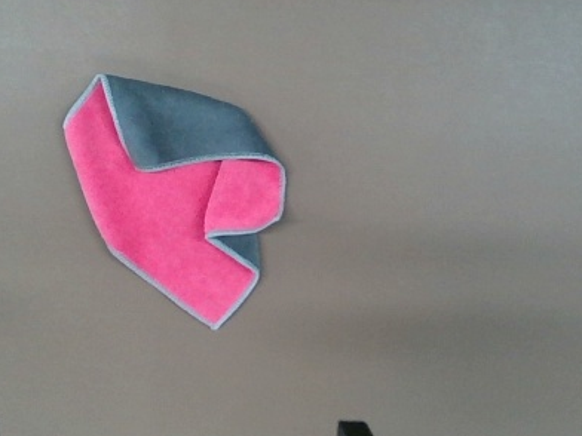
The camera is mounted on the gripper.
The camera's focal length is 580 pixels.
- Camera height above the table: 0.553 metres
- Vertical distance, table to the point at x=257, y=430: 0.000 metres
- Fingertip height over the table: 0.404 metres
